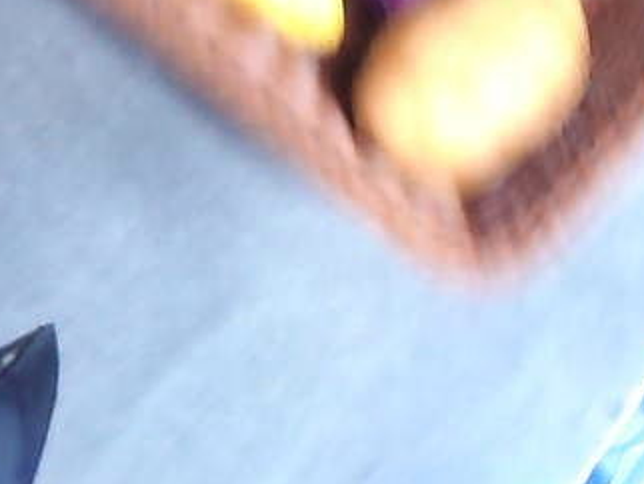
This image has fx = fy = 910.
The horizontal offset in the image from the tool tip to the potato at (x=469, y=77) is 35 mm to the right.
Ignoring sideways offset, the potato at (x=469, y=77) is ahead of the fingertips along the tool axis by 187 mm.
